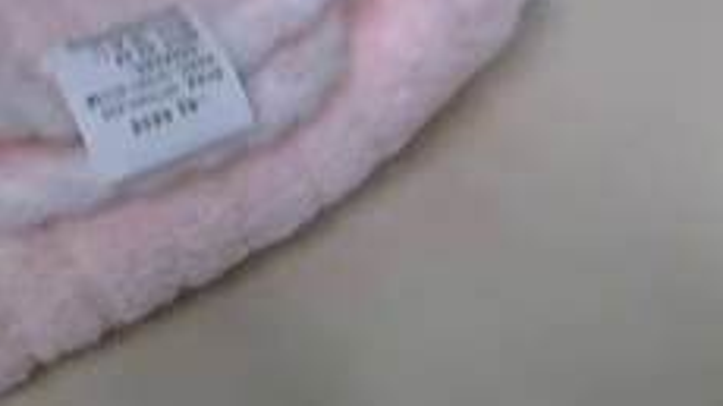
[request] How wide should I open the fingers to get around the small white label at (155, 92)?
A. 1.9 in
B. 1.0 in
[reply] B
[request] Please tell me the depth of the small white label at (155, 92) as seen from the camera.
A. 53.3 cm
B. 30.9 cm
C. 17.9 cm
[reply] C
